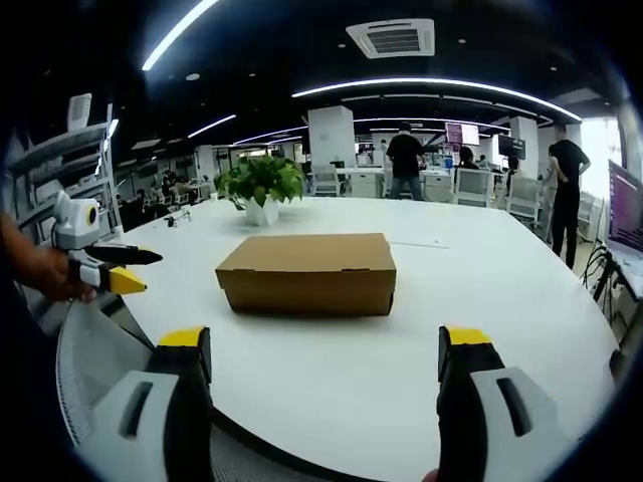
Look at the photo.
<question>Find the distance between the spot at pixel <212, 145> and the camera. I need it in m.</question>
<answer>Looks like 5.747 m.</answer>
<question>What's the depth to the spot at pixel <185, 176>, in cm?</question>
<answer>Close to 565.0 cm.</answer>
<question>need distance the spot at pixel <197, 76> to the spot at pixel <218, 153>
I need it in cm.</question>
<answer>Around 383.7 cm, point to point.</answer>
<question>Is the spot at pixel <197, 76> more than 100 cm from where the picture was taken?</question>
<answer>yes</answer>
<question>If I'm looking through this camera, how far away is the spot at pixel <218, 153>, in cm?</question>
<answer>576.6 cm, roughly.</answer>
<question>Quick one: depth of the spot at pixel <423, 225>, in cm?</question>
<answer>Looks like 72.0 cm.</answer>
